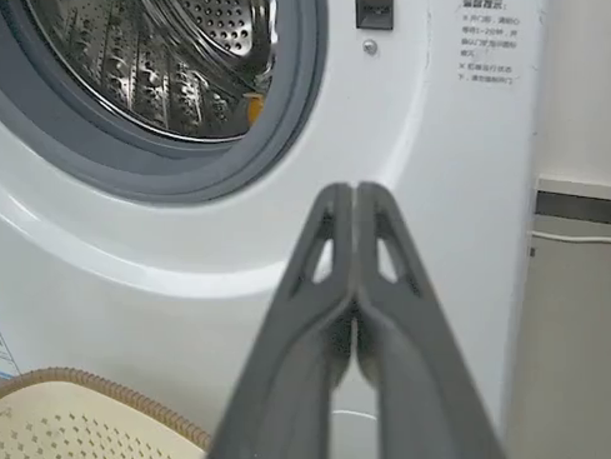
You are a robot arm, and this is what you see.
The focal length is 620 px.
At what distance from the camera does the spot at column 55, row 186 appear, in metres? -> The camera is 0.552m from the spot at column 55, row 186.
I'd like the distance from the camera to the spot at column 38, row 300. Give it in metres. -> Roughly 0.632m.
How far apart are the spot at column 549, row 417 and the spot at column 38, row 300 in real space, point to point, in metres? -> That's roughly 0.554m.
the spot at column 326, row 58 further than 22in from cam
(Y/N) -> N
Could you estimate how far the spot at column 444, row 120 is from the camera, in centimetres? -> That's 34.6cm.
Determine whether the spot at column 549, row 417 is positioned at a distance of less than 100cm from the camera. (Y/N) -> Y
